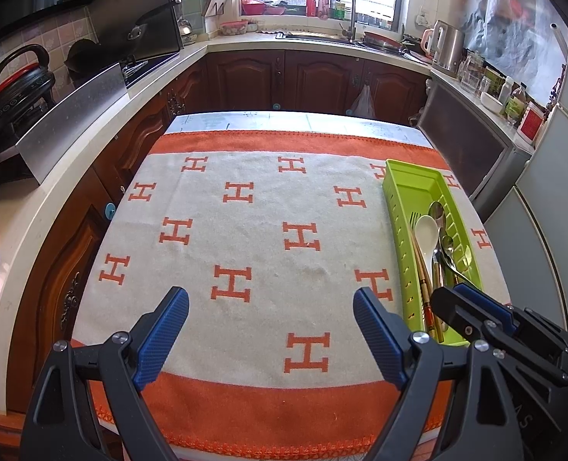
- How far into the scene is the point at (436, 297), counting from the camera, in cm? Round it. Reply in plain English.
- 12 centimetres or so.
- need distance the point at (237, 327) to the tray located at (393, 210)
I need it in cm. Round it. Reply in plain English.
- Approximately 27 centimetres.
- Say the depth of the tray located at (393, 210). I need it in cm. Round it. Reply in plain English.
- About 33 centimetres from the camera.
